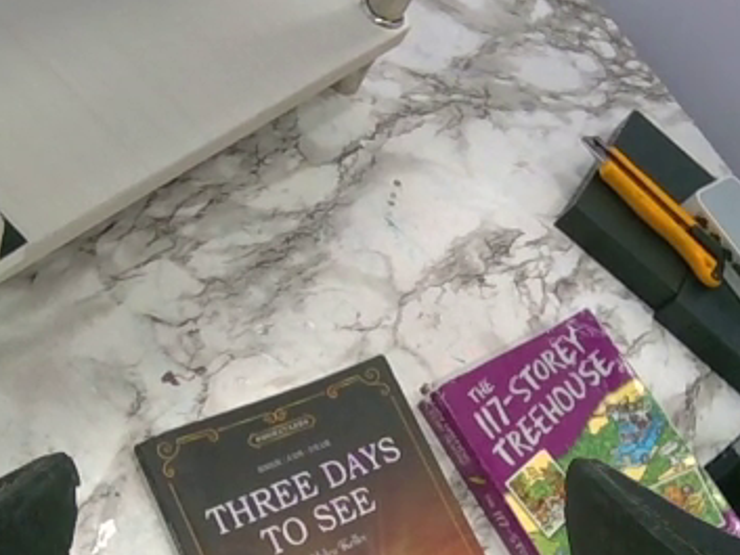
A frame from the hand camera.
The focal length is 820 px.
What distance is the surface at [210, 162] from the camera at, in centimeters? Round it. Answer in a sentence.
The range from the camera to the surface at [210, 162] is 51cm.
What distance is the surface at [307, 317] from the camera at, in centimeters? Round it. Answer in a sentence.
The range from the camera to the surface at [307, 317] is 48cm.
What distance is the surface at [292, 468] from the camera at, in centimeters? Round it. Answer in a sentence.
The range from the camera to the surface at [292, 468] is 41cm.
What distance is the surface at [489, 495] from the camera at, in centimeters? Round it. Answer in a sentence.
The range from the camera to the surface at [489, 495] is 45cm.
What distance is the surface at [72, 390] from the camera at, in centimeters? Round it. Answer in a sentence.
The range from the camera to the surface at [72, 390] is 39cm.
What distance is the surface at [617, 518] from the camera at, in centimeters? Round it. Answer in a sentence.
The range from the camera to the surface at [617, 518] is 12cm.
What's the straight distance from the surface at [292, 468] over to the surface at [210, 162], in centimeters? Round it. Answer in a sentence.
The surface at [292, 468] and the surface at [210, 162] are 20cm apart.
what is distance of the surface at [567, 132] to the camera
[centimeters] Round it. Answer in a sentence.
The scene depth at the surface at [567, 132] is 70cm.
